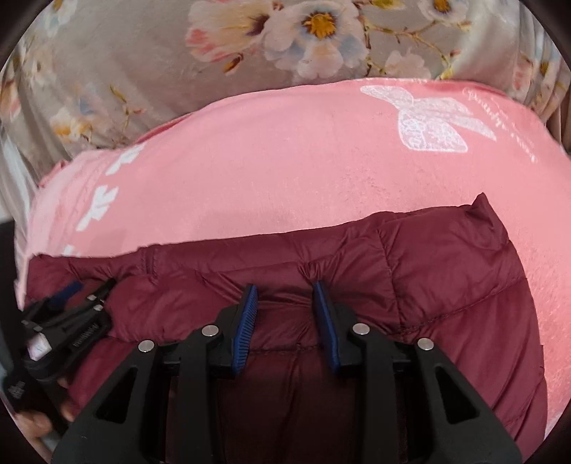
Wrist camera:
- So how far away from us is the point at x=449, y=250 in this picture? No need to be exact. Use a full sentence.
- The range from the camera to the point at x=449, y=250 is 4 in.
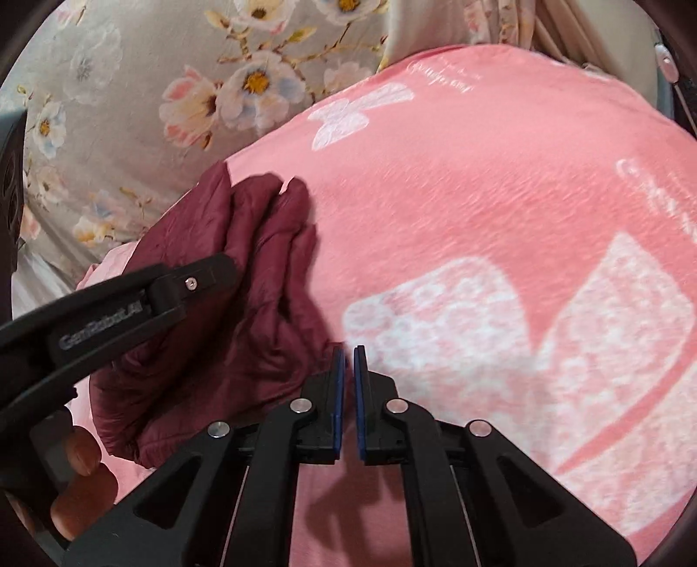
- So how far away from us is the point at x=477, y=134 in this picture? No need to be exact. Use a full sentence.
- The range from the camera to the point at x=477, y=134 is 10 in.
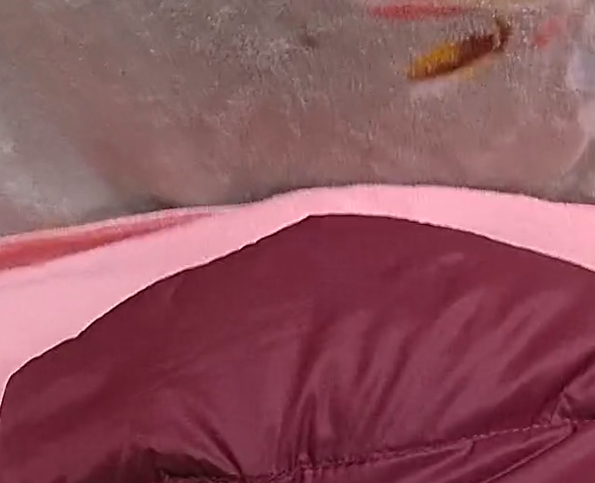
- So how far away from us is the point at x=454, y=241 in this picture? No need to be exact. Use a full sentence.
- The range from the camera to the point at x=454, y=241 is 6 in.
